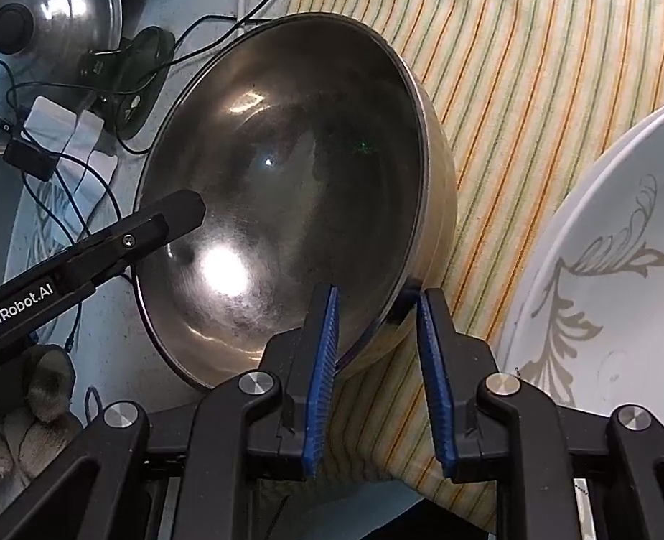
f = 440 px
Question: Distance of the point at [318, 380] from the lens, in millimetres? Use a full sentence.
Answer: Looking through the camera, the point at [318, 380] is about 90 millimetres away.

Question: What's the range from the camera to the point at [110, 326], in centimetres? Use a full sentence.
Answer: The z-distance from the camera to the point at [110, 326] is 41.3 centimetres.

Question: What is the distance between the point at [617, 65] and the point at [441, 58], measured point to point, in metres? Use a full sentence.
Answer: The actual distance between the point at [617, 65] and the point at [441, 58] is close to 0.085 metres.

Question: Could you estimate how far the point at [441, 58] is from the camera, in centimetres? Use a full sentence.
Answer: The point at [441, 58] is at a depth of 18.9 centimetres.

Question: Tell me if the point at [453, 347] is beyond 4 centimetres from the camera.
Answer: yes

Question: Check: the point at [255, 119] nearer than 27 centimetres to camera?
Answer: yes

